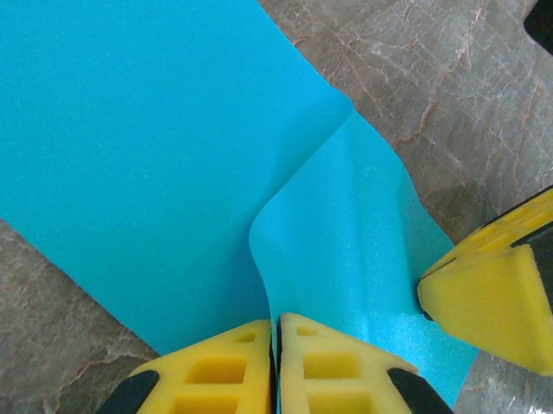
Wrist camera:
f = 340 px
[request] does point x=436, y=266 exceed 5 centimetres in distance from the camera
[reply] Yes.
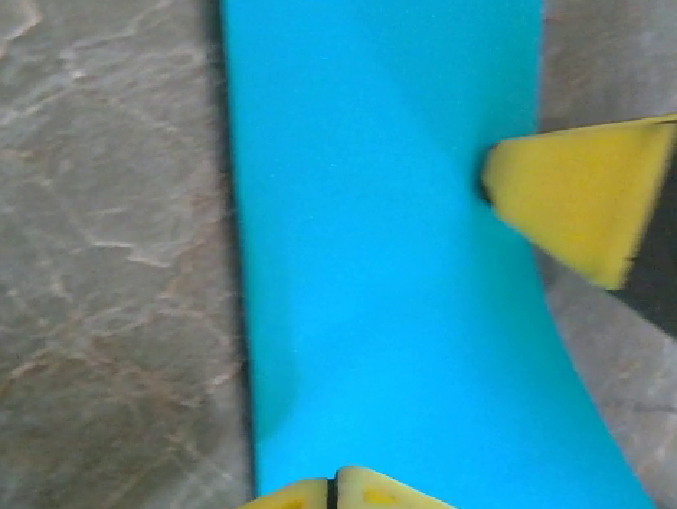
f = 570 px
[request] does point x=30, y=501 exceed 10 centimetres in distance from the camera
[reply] No.
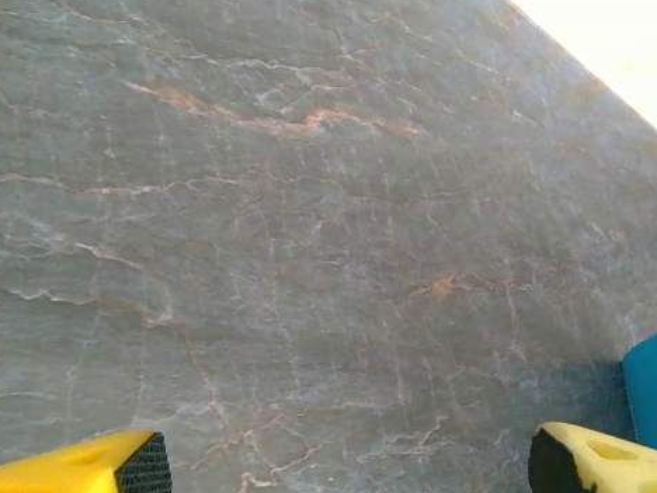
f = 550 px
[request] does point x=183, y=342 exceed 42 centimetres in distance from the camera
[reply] No.
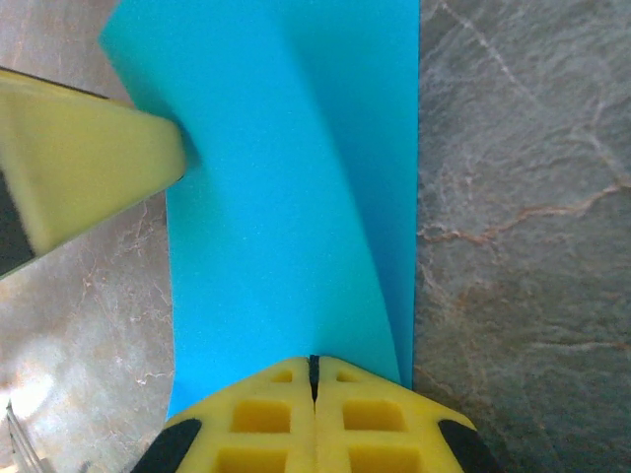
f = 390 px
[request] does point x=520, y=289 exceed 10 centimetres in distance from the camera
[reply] No.
